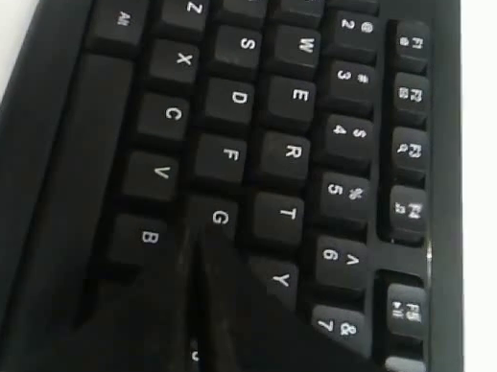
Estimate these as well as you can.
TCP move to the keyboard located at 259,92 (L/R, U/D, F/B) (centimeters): right 2 / up 4 / forward 4
